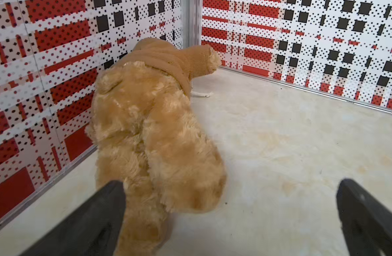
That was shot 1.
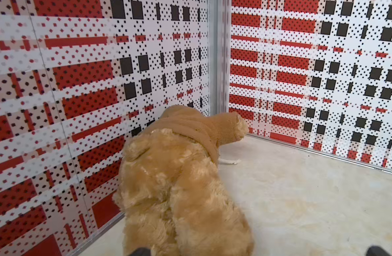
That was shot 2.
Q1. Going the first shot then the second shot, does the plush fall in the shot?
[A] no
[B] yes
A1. [B] yes

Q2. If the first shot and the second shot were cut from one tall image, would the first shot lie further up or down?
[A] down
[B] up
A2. [A] down

